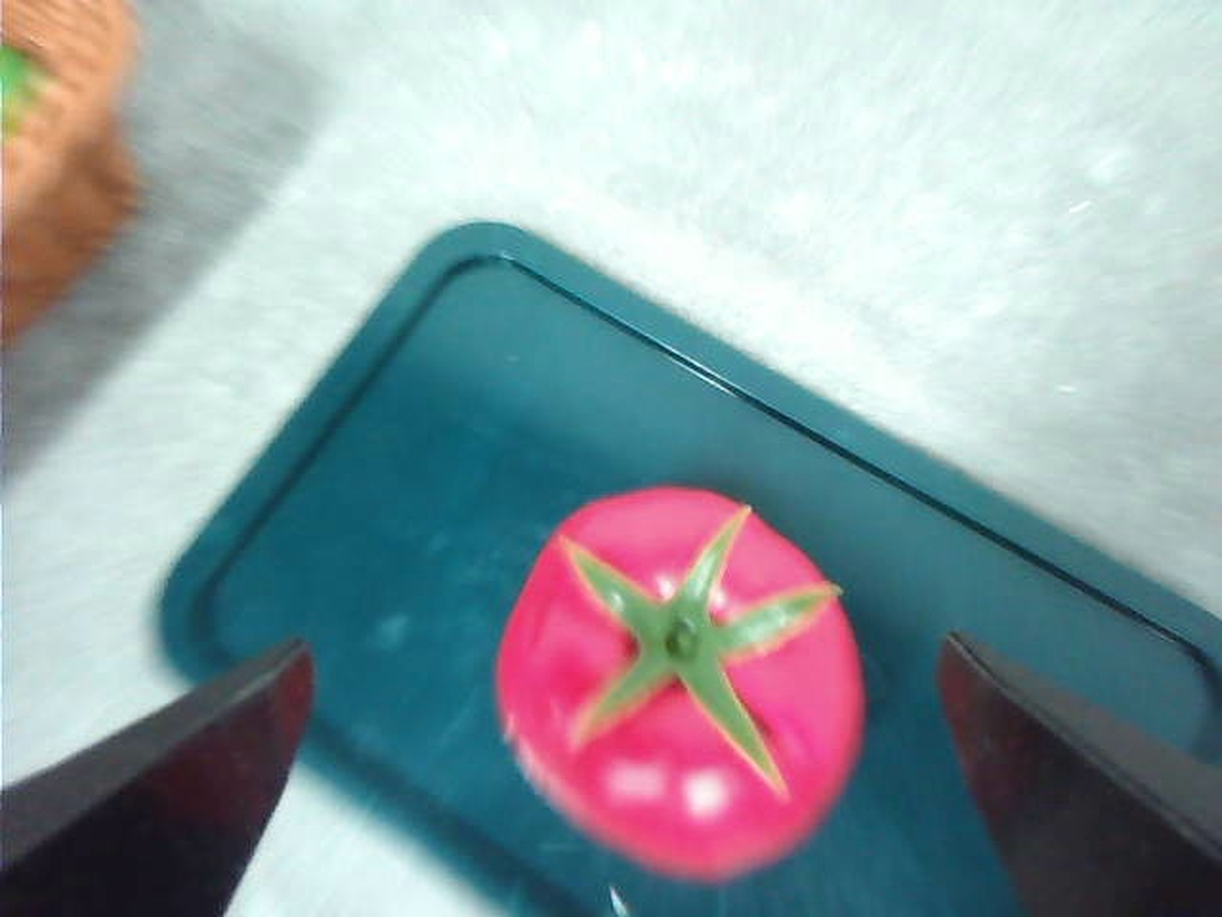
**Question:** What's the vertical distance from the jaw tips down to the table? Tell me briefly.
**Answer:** The drop is 11.2 cm.

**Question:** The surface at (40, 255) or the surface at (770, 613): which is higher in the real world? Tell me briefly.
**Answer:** The surface at (770, 613) is higher.

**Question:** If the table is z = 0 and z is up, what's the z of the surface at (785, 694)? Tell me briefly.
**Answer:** It's 6.8 cm up.

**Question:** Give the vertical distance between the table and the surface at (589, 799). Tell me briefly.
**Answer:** Its height is 6.3 cm.

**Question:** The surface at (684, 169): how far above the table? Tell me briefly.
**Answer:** Its height is 0.0 cm.

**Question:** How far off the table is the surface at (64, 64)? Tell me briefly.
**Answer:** Its height is 6.5 cm.

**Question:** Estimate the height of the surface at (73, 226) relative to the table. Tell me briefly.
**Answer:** It's 1.9 cm up.

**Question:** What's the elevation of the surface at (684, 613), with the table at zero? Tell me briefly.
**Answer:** It's 7.2 cm up.

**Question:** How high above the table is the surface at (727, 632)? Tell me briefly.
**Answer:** Its height is 7.2 cm.

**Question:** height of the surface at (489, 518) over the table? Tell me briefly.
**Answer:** Its height is 0.0 cm.

